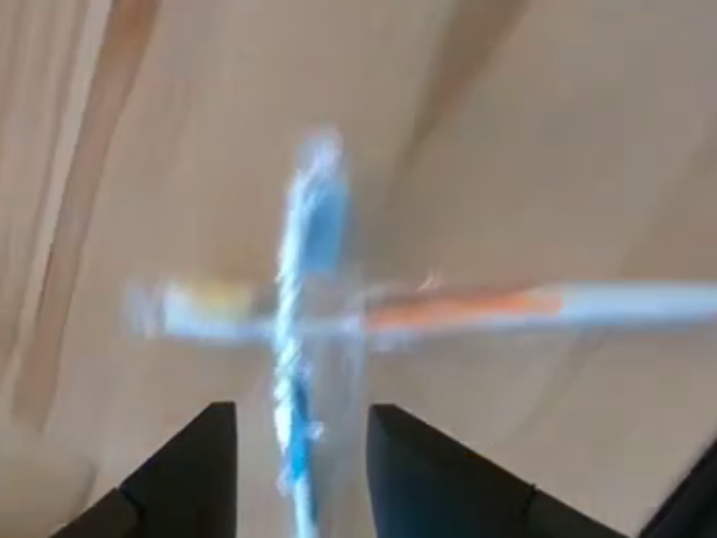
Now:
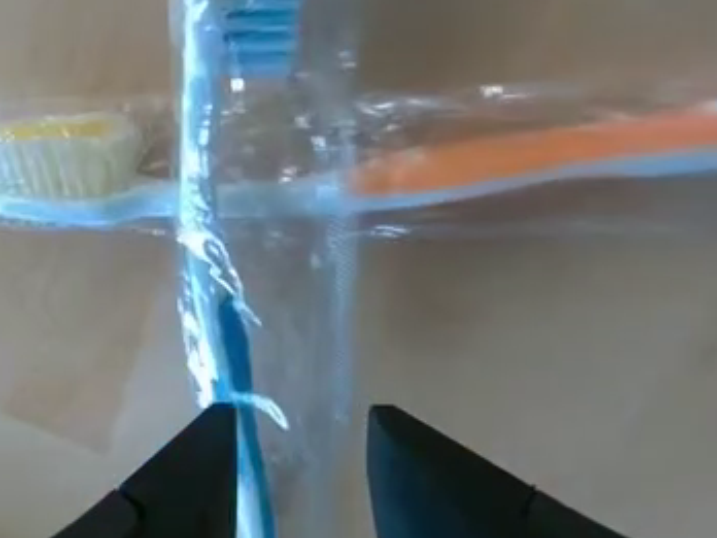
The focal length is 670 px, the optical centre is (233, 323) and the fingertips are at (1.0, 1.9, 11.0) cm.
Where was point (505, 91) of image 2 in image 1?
[436, 281]
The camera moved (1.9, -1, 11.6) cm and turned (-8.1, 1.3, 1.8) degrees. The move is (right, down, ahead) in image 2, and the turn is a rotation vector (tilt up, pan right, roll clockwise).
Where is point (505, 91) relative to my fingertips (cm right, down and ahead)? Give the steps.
In image 1: (436, 281)
Lens distortion: small
Without the rotation = (436, 281) rotated by (8.1, -1.3, -1.8) degrees = (420, 179)
Parallax in y = 179 - 91 = 88 px
Pixels from centre = 179 - 323 = -144 px
Depth = (focal length * move down - pixels from centre * move ahead) / parallax = (670 * (-1) - (-144) * 11.6) / 88 = (-670 - (-1670.4)) / 88 = 1000.4 / 88 = 11.4 cm
Right of the camera = (x - centre x) * depth / focal length = (505 - 233) * 11.4 / 670 = 4.6 cm
Down from the camera = (y - centre y) * depth / focal length = (91 - 323) * 11.4 / 670 = -3.9 cm
Offset = (right, down, depth) - fingertips = (4.6, -3.9, 11.4) - (1.0, 1.9, 11.0) = (3.6, -5.8, 0.4) cm
Is that point where the fingertips would close? no
